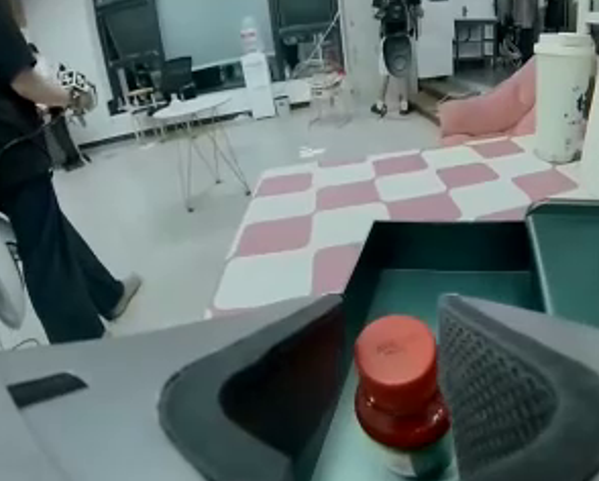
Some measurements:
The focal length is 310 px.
- the open dark-green box seen at (455, 245) depth from viewpoint (m): 0.24
- Euclidean distance the open dark-green box seen at (455, 245) to point (318, 15) (m): 4.49
- d(the white cup seen at (559, 96), point (231, 43)) (m): 4.58
- viewer distance to the white cup seen at (559, 96) (m): 0.28
- lens-to-point (318, 15) distance (m): 3.53
- depth at point (324, 127) (m): 3.29
